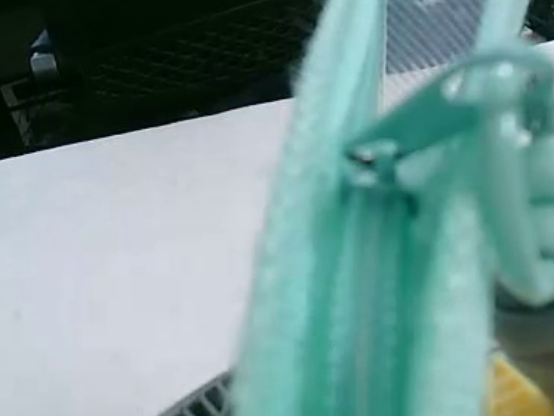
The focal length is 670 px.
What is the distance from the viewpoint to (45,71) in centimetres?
76.4

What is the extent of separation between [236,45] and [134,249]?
1.452 ft

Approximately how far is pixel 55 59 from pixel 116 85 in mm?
69

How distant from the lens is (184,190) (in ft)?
1.379

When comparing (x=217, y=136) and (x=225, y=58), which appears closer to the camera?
(x=217, y=136)

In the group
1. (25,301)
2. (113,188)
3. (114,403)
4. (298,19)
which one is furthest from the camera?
(298,19)

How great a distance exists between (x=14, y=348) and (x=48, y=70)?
1.643 feet

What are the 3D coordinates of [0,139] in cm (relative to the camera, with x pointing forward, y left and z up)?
(147.8, 59.2, 14.4)

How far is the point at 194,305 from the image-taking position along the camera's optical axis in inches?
13.42

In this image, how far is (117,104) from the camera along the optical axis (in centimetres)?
77.2

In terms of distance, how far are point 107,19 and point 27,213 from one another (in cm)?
37.0

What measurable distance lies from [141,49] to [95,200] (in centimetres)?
37.2

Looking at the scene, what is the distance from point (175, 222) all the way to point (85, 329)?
0.288 ft

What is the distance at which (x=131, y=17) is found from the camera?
0.730 meters

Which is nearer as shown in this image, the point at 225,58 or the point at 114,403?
the point at 114,403

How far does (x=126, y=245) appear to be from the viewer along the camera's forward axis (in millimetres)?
385

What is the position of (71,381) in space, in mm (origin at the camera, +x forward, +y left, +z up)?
(310, 95, -81)

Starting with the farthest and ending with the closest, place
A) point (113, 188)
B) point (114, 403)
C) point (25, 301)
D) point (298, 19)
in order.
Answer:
point (298, 19)
point (113, 188)
point (25, 301)
point (114, 403)

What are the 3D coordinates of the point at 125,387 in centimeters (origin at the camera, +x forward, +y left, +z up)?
(30.4, 7.0, -8.2)

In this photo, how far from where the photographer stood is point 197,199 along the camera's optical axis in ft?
1.353

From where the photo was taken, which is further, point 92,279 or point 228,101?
point 228,101

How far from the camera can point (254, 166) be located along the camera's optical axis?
0.433m

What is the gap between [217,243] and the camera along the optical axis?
378 mm
